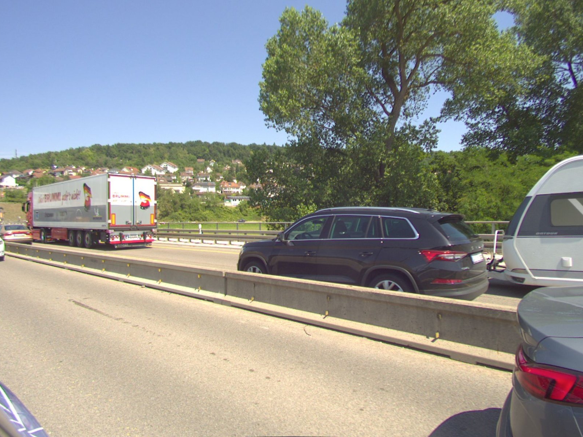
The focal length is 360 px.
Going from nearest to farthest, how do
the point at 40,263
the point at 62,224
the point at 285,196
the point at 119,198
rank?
the point at 40,263 → the point at 119,198 → the point at 62,224 → the point at 285,196

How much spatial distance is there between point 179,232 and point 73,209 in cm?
621

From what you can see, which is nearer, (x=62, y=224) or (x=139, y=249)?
(x=139, y=249)

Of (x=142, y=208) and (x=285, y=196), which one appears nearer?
(x=142, y=208)

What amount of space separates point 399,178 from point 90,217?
20.0 metres

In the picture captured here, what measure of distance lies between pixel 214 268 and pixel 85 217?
42.2ft

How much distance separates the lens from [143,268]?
8439 mm

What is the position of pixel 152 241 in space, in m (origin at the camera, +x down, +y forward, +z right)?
(1.22, 19.80, -7.55)

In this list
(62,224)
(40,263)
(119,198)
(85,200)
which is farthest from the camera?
(62,224)

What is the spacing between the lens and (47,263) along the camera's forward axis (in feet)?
41.9

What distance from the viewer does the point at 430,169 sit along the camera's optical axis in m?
24.6

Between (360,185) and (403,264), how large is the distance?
23.5m

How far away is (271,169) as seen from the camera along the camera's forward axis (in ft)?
96.3

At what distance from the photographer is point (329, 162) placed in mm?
32390

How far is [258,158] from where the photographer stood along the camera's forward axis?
30.3 metres

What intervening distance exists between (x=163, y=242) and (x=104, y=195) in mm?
6580

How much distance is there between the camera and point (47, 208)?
25.0 m

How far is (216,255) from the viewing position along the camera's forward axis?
16.3m

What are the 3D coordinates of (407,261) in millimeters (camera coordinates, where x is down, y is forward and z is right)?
(559, 4846, 1548)

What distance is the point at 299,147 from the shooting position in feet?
109

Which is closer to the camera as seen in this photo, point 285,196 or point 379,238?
point 379,238

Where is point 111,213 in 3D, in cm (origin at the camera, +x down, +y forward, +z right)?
(-26, 1778, -876)

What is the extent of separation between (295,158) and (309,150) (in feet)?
21.8
